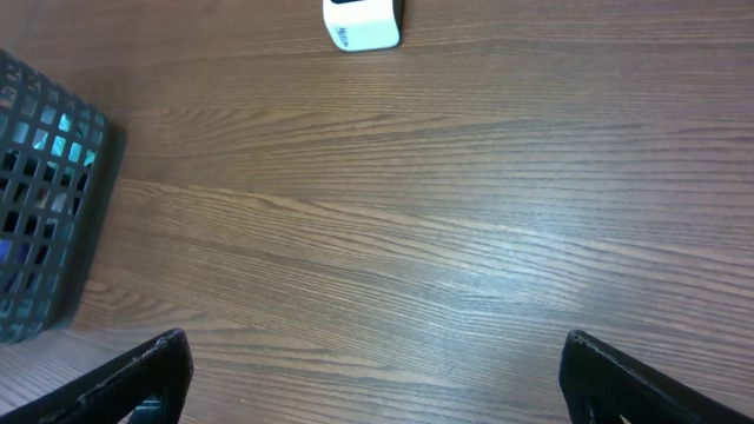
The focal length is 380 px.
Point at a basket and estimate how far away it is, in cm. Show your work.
Pixel: (61, 141)
Edge pixels: (62, 88), (62, 325)
Apparent size = 325 - 88 = 237 px
Actual size ≈ 34.1 cm
Distance from the camera = focal length × actual size / apparent size = 380 × 34.1 / 237 = 54.7 cm
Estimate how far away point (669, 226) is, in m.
0.344
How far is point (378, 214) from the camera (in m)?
0.442
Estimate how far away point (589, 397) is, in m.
0.083
